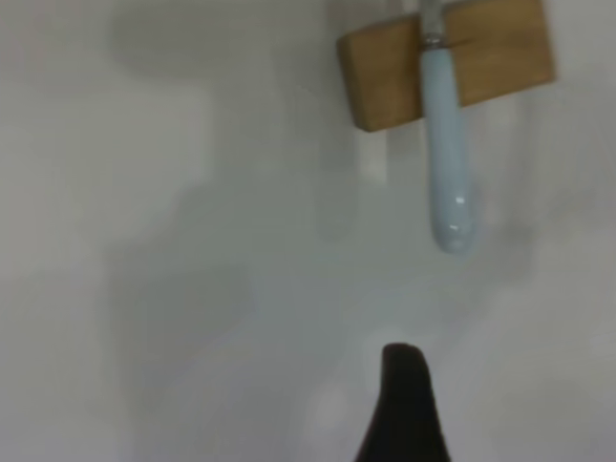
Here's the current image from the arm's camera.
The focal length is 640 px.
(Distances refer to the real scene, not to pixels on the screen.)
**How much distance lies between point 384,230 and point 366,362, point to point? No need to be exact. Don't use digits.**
fourteen centimetres

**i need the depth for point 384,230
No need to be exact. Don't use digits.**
twenty-five centimetres

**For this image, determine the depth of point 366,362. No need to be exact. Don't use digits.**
eleven centimetres

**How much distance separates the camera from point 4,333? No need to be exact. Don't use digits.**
twenty-five centimetres

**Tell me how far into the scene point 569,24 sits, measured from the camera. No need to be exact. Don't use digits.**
twenty-four centimetres

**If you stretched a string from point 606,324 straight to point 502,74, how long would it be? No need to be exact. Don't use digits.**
twelve centimetres

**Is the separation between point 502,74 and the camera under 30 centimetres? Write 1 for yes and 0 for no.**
1

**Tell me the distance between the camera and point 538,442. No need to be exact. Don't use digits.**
twenty-seven centimetres

